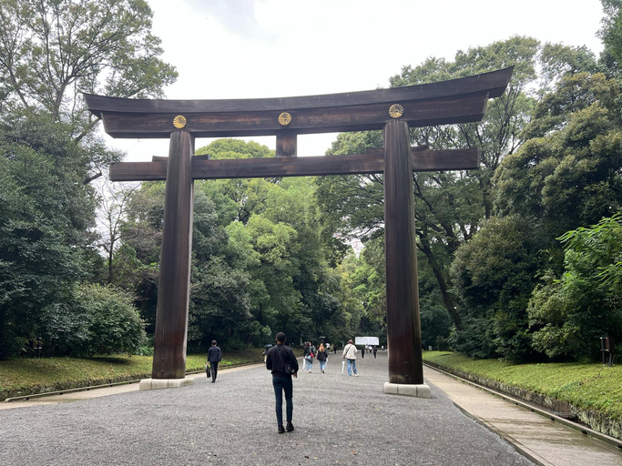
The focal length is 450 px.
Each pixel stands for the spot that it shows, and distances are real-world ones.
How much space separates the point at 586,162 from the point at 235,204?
2762 centimetres

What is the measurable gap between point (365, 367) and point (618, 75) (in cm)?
2105

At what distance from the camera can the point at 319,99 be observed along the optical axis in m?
13.8

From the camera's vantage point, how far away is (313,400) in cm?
1035

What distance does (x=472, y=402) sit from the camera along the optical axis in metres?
12.8

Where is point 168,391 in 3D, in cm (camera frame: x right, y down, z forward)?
(-375, 419, 1171)

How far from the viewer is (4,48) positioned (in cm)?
2412

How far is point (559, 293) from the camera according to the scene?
14.5 m

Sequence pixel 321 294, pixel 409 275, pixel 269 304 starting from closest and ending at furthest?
1. pixel 409 275
2. pixel 269 304
3. pixel 321 294

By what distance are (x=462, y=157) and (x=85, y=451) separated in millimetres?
11555

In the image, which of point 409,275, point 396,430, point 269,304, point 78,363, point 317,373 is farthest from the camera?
point 269,304

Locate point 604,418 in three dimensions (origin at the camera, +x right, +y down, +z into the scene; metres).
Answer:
(5.65, 3.57, 8.75)

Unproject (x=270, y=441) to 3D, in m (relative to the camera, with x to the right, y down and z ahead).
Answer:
(-0.54, 2.80, 5.97)

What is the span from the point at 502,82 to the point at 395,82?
16.1 m

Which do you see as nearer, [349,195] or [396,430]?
[396,430]

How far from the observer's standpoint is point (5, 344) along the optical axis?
1494 centimetres

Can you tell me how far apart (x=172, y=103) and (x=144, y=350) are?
1523cm

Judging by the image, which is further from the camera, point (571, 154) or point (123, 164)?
point (571, 154)

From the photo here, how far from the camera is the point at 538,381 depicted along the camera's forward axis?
13747 millimetres

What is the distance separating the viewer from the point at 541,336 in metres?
15.9

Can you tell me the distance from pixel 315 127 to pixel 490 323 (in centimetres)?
1421

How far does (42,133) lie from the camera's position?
19.2 m
